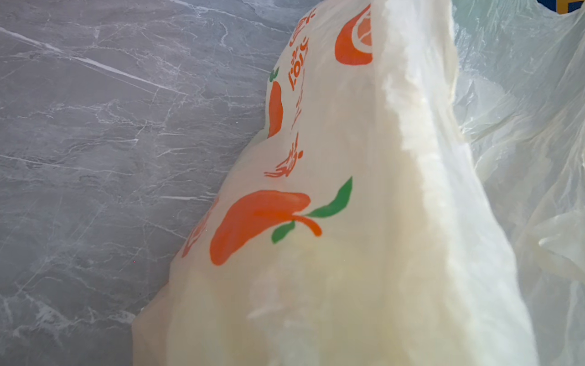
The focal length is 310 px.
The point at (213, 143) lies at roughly 33 cm from the camera.
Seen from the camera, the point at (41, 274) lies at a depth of 28 cm.
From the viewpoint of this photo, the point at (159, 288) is 28 cm away.
